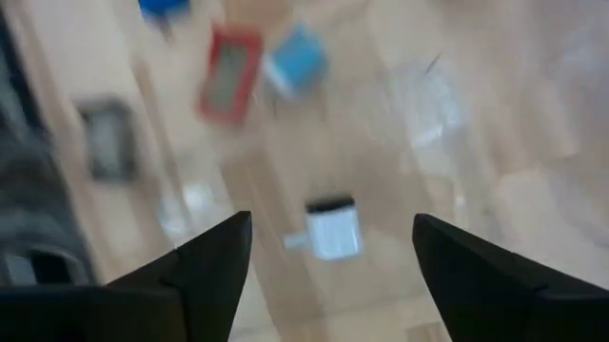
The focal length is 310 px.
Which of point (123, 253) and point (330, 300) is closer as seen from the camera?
point (330, 300)

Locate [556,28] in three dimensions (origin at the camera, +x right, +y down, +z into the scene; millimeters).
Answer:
(149, -86, 182)

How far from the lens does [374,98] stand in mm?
206

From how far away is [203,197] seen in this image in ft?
0.77

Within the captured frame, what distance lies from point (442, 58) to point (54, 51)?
31.0cm

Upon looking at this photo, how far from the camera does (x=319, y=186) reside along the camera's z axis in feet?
0.71

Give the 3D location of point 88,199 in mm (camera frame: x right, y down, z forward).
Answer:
(-183, 23, 259)

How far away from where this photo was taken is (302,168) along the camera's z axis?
0.22 m

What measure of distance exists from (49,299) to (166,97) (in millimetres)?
232

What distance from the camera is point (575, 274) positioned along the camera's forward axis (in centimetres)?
18.4

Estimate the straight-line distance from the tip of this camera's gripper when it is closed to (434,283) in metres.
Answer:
0.04

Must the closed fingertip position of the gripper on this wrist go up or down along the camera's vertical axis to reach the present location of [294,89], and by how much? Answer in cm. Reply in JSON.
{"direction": "up", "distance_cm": 7.0}

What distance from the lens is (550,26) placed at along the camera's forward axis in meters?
0.18

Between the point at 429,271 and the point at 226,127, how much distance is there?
0.581 feet

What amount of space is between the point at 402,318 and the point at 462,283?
15.0cm

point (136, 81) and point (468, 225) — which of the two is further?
point (136, 81)

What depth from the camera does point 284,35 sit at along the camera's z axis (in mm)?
218

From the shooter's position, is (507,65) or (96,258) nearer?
(507,65)

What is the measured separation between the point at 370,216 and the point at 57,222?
0.867 ft

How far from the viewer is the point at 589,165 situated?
0.592 ft

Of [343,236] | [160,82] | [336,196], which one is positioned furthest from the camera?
[160,82]

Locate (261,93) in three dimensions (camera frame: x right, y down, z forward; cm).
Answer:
(-3.1, -5.7, 22.3)

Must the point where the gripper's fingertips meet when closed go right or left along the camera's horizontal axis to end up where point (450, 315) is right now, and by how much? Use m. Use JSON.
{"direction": "right", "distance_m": 0.029}

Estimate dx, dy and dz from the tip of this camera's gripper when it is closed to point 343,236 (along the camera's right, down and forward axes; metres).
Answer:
(0.011, 0.018, 0.070)

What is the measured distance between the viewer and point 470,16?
0.19m

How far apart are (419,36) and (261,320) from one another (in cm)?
22.7

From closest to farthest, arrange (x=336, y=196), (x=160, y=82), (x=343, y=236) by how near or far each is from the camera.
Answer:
(x=343, y=236), (x=336, y=196), (x=160, y=82)
